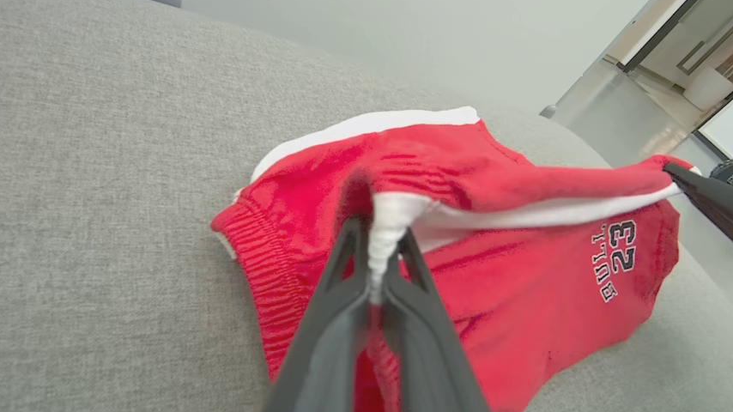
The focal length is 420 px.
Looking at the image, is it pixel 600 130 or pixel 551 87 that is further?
pixel 600 130

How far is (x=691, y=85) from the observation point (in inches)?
168.80

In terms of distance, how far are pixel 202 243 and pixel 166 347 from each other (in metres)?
0.047

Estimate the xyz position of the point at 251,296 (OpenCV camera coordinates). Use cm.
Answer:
(-4.7, 3.7, 17.2)

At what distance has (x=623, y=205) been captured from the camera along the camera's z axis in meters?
0.258

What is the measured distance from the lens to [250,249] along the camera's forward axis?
0.534ft

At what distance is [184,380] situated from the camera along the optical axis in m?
0.141

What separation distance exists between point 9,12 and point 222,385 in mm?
232

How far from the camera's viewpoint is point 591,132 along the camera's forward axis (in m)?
2.648

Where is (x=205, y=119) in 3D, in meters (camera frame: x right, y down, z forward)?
(-0.088, -0.047, 0.228)

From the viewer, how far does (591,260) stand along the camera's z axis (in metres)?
0.252

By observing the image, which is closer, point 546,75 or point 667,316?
point 667,316

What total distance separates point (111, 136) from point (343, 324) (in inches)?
6.79

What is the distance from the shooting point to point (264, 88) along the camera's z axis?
278 millimetres

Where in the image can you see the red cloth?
[543,178]

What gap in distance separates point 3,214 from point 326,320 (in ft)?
0.478

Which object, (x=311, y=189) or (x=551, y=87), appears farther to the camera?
(x=551, y=87)

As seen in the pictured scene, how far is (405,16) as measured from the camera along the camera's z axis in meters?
0.757
